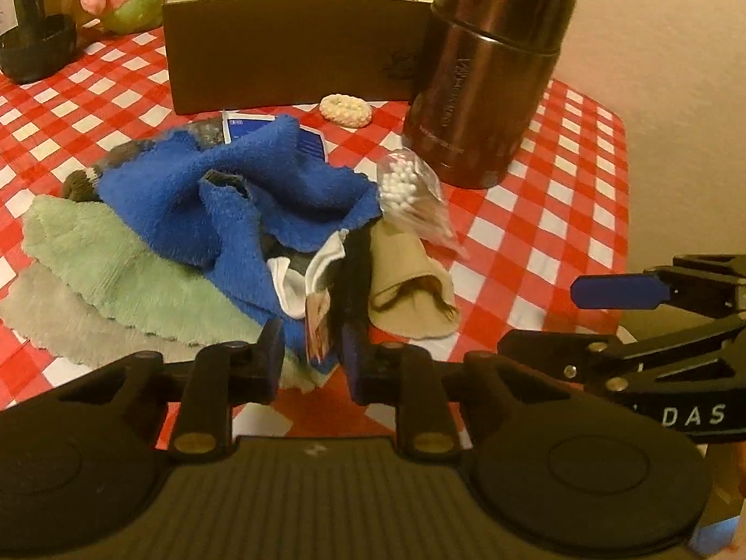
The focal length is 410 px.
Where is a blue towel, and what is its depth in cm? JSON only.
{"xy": [194, 220], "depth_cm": 20.3}
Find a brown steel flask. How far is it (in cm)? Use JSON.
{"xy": [500, 18], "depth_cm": 23.1}
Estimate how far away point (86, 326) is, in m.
0.218
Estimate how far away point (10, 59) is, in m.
0.382
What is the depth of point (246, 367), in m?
0.096
